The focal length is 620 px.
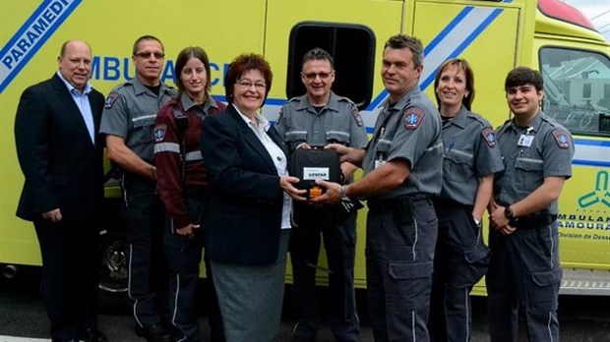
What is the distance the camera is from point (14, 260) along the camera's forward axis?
4727mm

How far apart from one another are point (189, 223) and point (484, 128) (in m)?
1.90

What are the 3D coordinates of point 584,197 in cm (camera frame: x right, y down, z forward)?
(220, 21, 492)

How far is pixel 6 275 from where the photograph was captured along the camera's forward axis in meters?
5.01

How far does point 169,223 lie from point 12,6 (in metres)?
2.05

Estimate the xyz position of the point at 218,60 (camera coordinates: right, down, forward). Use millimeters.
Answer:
(-625, -803, 4531)

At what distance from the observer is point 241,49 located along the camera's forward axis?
4504 mm

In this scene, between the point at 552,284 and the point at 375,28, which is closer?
the point at 552,284

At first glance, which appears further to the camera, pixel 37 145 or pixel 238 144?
pixel 37 145

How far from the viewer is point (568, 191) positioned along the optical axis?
4.92m

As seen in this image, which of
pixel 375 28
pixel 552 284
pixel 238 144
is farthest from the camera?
pixel 375 28

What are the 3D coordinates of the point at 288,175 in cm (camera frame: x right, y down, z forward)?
(-9, 2, 332)

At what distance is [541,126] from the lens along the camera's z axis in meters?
3.71

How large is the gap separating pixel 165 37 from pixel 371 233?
219 centimetres

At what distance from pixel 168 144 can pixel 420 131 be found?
1.55 m

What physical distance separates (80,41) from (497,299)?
3156 mm

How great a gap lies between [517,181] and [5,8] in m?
3.74

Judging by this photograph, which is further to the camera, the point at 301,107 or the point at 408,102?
the point at 301,107

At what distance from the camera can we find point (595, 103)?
198 inches

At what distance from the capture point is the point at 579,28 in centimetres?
515

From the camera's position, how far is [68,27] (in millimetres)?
4531

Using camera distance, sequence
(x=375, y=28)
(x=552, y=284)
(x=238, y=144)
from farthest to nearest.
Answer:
(x=375, y=28) > (x=552, y=284) > (x=238, y=144)

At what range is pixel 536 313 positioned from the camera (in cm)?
369
